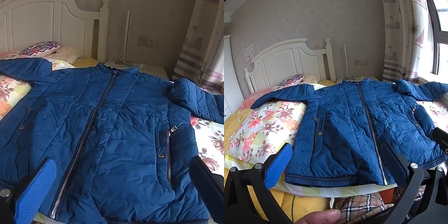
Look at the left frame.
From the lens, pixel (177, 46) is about 50.3in away.
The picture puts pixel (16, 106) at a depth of 17.7in.
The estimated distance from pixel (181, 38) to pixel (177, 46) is 3.2in.
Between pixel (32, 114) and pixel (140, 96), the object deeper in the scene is pixel (140, 96).
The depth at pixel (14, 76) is 21.5in.
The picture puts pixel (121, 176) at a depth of 10.2in.
